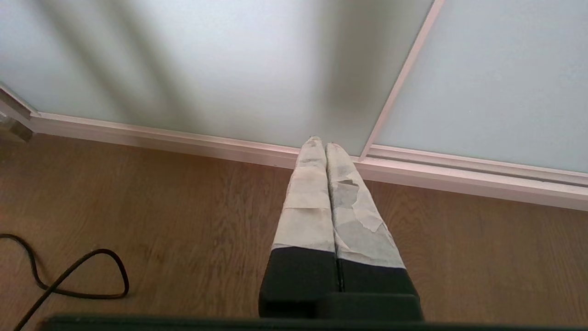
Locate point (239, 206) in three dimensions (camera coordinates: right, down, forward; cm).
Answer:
(-13.2, 9.3, 68.7)

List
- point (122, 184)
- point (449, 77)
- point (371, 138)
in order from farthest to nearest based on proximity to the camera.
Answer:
point (122, 184)
point (371, 138)
point (449, 77)

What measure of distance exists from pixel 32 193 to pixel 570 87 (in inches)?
41.53

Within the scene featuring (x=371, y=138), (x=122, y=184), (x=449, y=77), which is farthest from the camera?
(x=122, y=184)

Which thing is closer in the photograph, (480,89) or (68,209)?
(480,89)

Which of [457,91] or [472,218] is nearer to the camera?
[457,91]

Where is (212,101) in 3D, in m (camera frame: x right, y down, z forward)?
(-0.160, -0.123, 0.559)

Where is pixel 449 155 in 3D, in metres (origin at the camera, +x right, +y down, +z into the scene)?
(0.320, -0.023, 0.616)

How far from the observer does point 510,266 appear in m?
0.674

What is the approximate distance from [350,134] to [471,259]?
1.355 feet

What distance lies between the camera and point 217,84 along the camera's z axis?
1.693ft

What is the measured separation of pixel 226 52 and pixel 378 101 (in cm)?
25.9

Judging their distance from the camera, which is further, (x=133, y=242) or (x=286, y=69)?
(x=133, y=242)

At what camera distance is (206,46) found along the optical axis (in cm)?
44.3

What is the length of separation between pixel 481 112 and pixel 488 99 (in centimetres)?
3.2

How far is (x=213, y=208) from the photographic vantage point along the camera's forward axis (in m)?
0.682

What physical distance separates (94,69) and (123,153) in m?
0.258

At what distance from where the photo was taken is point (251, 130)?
2.075 ft

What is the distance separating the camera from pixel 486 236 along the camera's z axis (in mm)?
703

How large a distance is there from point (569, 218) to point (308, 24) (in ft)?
2.677

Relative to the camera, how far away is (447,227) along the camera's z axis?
0.707 m

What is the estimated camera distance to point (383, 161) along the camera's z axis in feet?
2.183

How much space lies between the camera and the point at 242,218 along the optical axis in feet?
2.216
